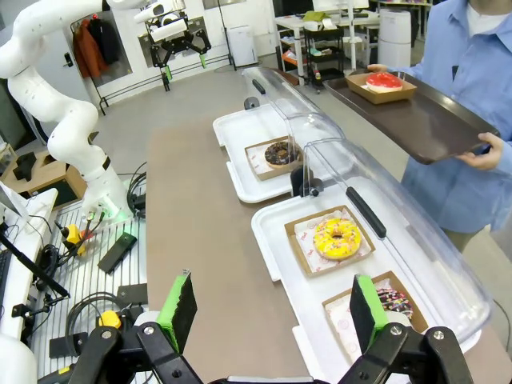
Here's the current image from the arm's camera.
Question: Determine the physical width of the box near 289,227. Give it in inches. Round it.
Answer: 6

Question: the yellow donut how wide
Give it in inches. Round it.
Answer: 4

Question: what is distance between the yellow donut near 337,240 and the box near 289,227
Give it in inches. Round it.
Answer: 4

